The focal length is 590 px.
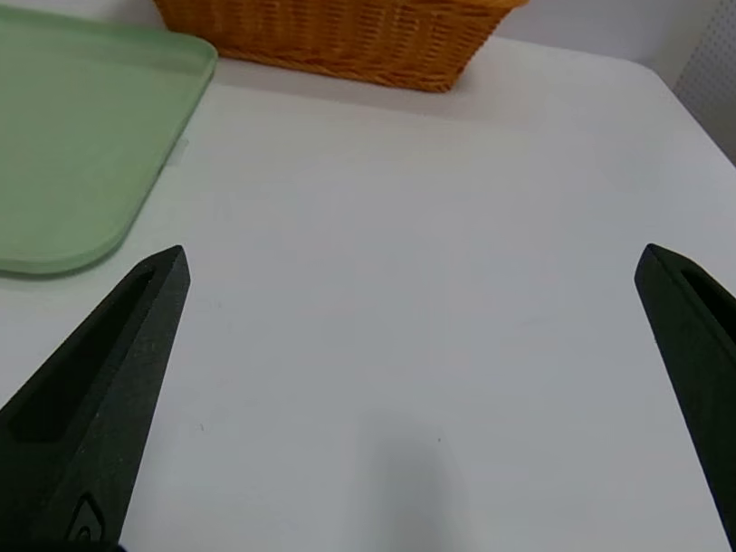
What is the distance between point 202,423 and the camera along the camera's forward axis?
8.35 inches

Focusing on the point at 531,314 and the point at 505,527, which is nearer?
the point at 505,527

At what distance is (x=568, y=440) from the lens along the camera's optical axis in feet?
0.769

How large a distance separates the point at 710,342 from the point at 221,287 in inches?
8.32

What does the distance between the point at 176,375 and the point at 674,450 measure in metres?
0.203

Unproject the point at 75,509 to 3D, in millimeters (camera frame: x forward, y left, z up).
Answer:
(73, 37, -30)

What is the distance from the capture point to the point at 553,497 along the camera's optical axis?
0.697 ft

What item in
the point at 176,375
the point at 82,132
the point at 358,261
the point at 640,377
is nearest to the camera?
the point at 176,375

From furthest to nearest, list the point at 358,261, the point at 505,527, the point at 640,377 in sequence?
1. the point at 358,261
2. the point at 640,377
3. the point at 505,527

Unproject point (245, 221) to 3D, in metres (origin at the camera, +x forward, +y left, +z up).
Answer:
(0.310, 0.064, 0.028)

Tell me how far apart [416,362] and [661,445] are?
105 millimetres

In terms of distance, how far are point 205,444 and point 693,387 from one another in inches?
6.25

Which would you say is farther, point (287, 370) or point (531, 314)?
point (531, 314)

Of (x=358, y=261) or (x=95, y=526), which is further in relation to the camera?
(x=358, y=261)

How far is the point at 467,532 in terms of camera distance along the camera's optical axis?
0.644 ft

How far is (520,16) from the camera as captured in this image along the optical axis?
1.968 feet

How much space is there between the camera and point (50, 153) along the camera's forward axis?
32.2 centimetres

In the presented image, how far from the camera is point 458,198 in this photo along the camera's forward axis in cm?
36.4

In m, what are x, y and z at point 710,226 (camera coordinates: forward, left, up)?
(0.391, -0.225, 0.032)

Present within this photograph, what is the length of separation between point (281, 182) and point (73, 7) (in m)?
0.305

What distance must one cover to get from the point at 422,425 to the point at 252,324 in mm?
85

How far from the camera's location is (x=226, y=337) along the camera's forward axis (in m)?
0.246

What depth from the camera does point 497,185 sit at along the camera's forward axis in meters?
0.383
